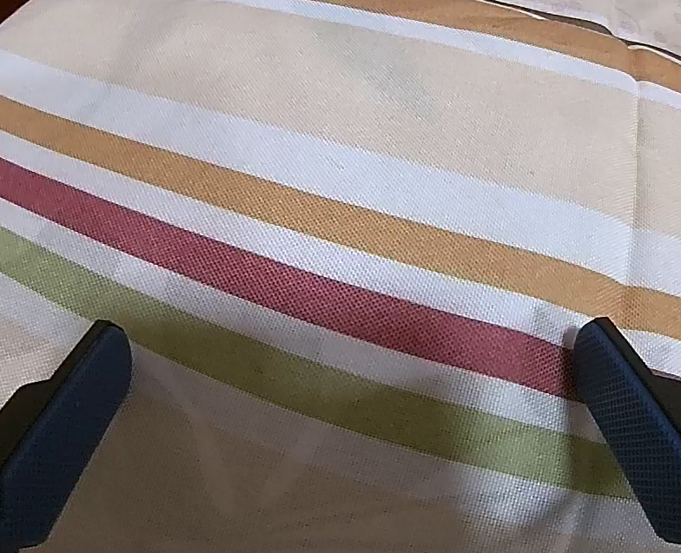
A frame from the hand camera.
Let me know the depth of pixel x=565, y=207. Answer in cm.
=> 13.3
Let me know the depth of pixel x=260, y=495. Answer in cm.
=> 10.6
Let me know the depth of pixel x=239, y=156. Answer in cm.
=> 14.3
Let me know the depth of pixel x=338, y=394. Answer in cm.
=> 11.5
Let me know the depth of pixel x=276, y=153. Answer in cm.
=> 14.3
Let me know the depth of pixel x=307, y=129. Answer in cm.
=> 14.6
